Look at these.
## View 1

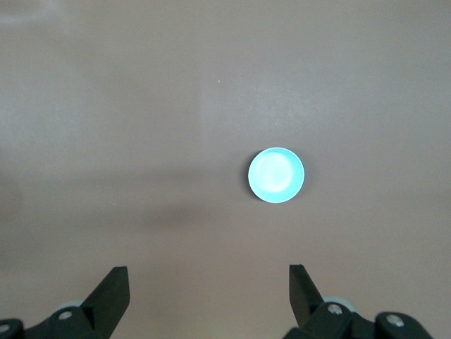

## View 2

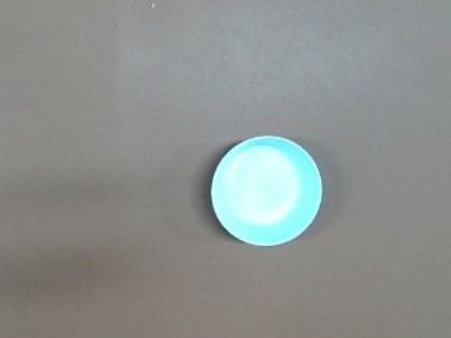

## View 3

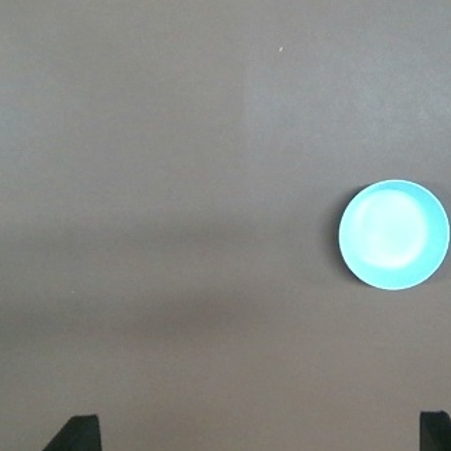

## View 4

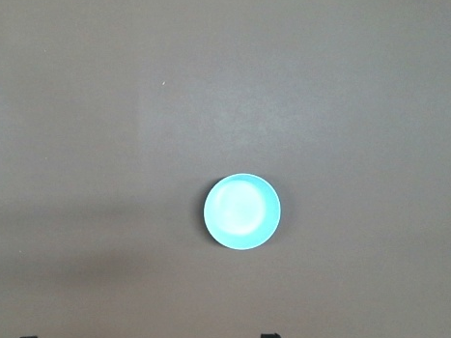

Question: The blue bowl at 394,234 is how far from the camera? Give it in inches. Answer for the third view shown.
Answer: 24.6

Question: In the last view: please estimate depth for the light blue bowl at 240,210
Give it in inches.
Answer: 24.6

